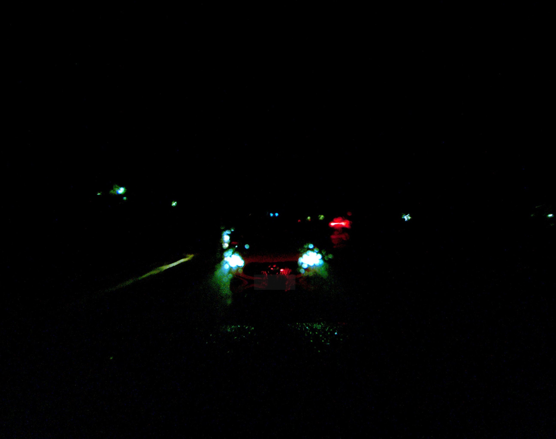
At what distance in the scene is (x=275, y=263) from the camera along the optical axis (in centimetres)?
340

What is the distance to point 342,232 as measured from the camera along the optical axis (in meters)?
22.1

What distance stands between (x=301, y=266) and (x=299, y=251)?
23.7 inches

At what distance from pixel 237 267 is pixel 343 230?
55.9ft

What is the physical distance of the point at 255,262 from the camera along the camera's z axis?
11.4 feet

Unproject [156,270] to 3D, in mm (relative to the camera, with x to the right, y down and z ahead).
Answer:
(-4019, 1613, 6410)

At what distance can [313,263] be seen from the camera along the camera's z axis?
3640mm

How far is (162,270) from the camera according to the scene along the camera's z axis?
6.53 m

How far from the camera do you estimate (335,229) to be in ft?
63.3

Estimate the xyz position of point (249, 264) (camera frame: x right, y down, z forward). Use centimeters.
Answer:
(-51, 75, 343)

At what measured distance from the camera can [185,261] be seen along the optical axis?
811 centimetres

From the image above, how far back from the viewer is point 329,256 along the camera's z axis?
28.6 ft

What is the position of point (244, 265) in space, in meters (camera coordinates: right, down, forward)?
(-0.62, 0.78, 3.43)

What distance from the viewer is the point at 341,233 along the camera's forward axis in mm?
19019
